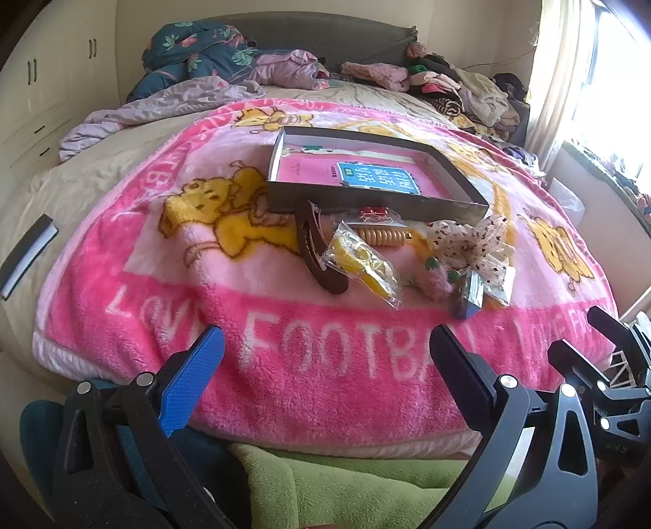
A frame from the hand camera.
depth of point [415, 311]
0.221 m.
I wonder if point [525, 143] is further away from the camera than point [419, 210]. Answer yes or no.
Yes.
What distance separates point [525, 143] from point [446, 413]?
2.112 m.
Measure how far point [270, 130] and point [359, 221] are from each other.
0.369 m.
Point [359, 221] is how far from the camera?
0.260 m.
